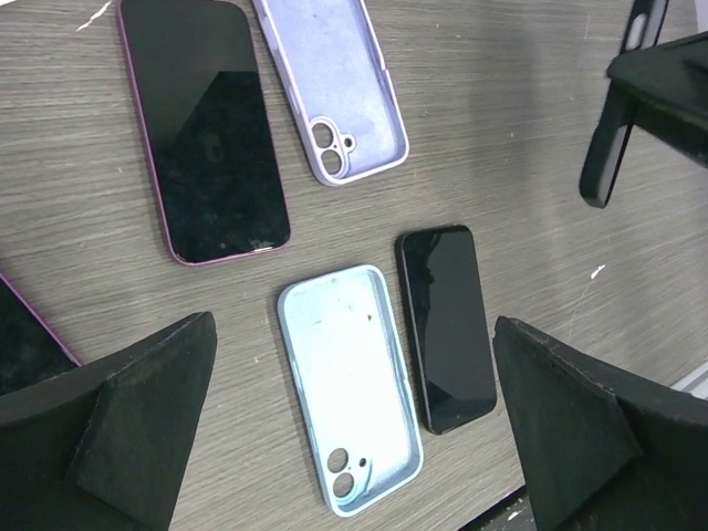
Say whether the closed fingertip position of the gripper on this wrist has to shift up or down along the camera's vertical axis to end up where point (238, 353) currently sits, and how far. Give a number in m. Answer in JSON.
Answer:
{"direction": "down", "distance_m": 0.032}

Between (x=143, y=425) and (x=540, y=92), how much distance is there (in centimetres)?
43.0

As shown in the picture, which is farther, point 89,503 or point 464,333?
point 464,333

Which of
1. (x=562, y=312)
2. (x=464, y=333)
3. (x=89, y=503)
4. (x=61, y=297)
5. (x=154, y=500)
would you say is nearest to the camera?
(x=89, y=503)

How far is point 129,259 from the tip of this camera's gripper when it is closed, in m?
0.16

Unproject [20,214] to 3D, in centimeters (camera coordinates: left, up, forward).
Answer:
(15.9, 2.5, 22.8)

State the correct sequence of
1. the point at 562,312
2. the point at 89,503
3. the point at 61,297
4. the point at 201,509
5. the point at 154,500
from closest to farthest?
the point at 89,503, the point at 154,500, the point at 61,297, the point at 201,509, the point at 562,312

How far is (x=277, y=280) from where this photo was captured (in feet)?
0.96

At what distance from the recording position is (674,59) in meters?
0.26

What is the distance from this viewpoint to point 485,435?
37.6cm

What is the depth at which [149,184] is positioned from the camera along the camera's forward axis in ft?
0.84

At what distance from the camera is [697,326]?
21.93 inches

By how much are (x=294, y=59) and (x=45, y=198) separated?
162 millimetres

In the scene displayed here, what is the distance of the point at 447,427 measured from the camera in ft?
1.14

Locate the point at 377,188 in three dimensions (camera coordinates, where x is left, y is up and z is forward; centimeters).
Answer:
(-1.7, 5.3, 33.2)

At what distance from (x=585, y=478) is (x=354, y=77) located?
289mm

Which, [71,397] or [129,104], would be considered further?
[129,104]

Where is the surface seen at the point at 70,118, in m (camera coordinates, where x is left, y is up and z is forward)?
(0.142, 0.073, 0.239)

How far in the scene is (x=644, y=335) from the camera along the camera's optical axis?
19.58 inches

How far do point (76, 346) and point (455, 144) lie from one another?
28.7cm

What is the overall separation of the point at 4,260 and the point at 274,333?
14.0cm

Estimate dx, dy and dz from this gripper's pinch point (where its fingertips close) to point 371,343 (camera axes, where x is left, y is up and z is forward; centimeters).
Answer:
(-1.2, -3.4, 17.1)

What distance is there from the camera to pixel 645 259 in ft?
1.65

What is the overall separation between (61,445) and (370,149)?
27.9 centimetres

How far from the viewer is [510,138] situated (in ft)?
1.32

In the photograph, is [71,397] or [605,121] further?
[605,121]

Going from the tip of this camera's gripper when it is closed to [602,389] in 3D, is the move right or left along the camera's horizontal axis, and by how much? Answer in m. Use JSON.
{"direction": "right", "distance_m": 0.045}
